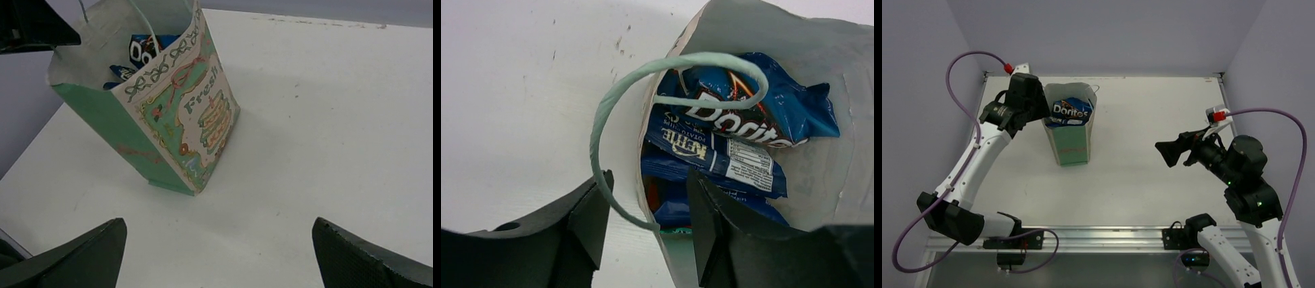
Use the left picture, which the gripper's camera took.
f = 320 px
Q: does the gripper need to shift left to line up with the bag at pixel (173, 110)
Answer yes or no.
A: Yes
Q: What's the along-axis gap between the gripper tips and the bag at pixel (173, 110)? Tell me briefly.
A: Roughly 0.257 m ahead of the tips.
